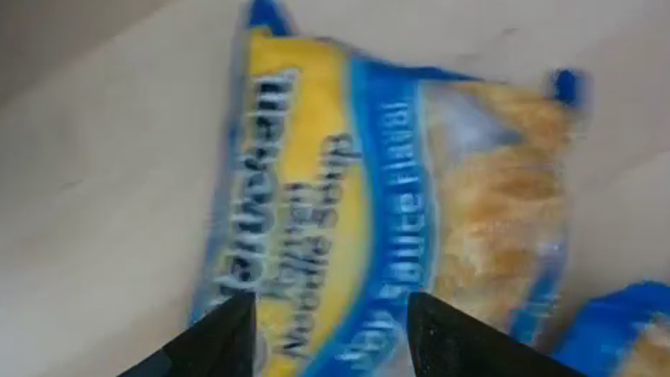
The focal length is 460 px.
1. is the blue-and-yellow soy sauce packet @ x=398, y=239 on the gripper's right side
yes
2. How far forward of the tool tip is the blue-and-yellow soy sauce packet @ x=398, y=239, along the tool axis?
It's 3.3cm.
